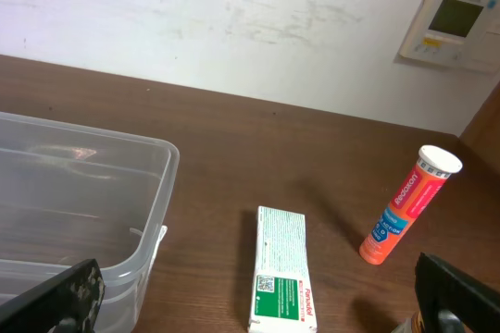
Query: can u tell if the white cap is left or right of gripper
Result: right
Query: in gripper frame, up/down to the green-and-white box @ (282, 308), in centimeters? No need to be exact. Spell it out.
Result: down twelve centimetres
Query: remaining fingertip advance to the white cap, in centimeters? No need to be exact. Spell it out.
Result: sixteen centimetres
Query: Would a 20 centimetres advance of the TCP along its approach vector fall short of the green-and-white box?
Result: no
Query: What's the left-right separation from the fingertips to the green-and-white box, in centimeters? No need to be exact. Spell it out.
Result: right three centimetres
